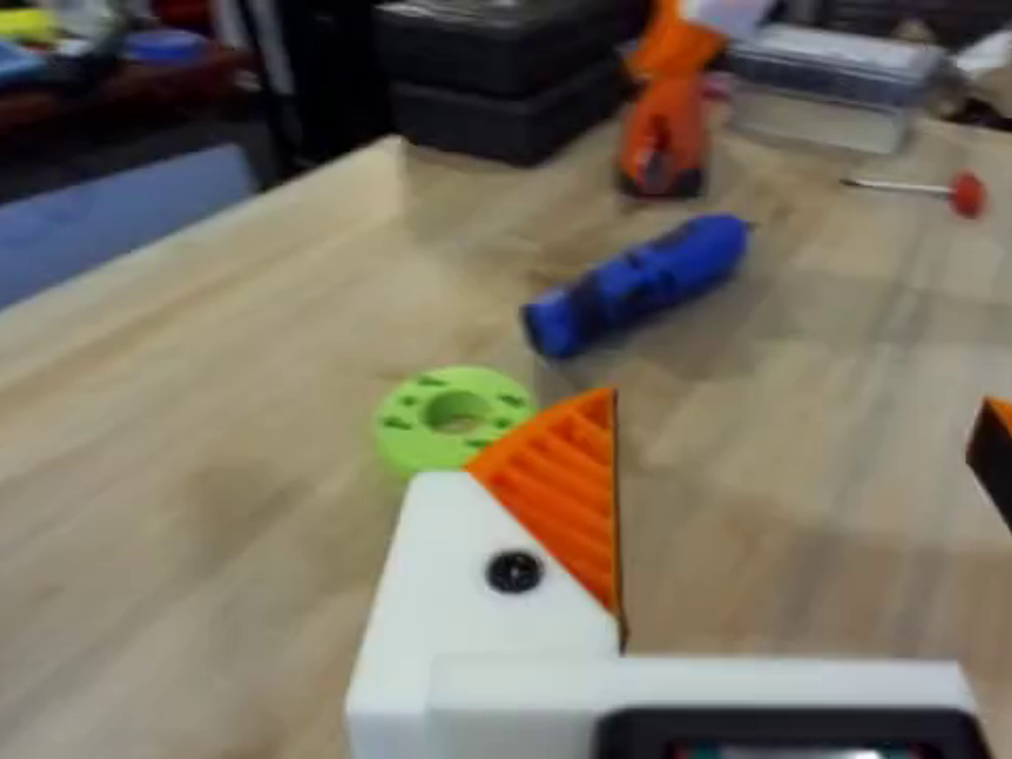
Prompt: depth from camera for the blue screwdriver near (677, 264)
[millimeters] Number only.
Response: 528

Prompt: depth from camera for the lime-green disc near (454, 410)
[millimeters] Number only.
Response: 443

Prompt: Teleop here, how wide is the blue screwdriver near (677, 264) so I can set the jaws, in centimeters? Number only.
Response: 4.7

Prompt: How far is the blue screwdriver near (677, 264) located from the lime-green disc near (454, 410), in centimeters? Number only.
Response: 18.8

